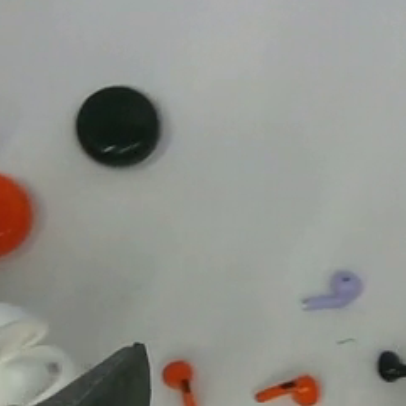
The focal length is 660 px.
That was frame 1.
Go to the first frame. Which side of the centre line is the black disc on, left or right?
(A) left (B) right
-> (A)
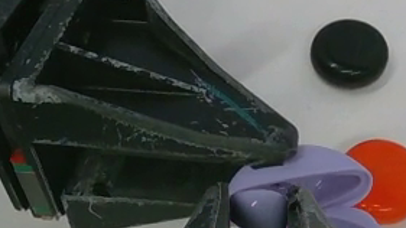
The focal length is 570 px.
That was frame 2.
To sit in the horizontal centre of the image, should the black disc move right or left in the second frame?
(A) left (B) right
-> (A)
